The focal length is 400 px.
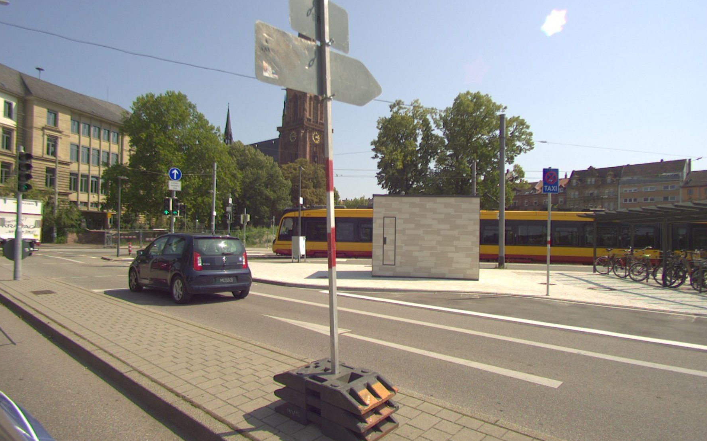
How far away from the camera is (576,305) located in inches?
360

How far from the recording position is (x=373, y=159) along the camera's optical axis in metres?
59.0

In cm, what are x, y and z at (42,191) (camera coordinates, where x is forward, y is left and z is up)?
(5501, 4383, 401)

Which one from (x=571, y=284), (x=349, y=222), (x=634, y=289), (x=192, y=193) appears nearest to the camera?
(x=634, y=289)

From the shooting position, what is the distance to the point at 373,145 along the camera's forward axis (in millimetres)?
59319

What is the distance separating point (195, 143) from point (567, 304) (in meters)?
53.2

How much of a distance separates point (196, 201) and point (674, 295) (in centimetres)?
5305

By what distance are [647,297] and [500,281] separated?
179 inches

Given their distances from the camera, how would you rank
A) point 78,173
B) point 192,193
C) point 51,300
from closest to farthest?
1. point 51,300
2. point 192,193
3. point 78,173

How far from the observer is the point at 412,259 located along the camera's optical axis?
13923mm

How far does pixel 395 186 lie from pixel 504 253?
36.0 meters

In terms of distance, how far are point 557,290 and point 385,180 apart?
140 feet

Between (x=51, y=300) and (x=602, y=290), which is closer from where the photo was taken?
(x=51, y=300)

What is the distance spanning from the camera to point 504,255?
18.6m

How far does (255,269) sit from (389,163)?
45.5 metres

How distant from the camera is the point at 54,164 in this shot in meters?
56.4

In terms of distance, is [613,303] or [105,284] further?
[105,284]

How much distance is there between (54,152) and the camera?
186 feet

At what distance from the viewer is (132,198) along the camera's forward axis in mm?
54053

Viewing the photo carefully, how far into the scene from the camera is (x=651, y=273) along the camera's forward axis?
46.9ft

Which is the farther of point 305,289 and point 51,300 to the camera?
point 305,289

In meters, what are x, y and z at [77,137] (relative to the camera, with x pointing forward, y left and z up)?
(60.71, 42.76, 12.50)

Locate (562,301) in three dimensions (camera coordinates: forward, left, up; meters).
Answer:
(9.74, -5.05, -1.91)
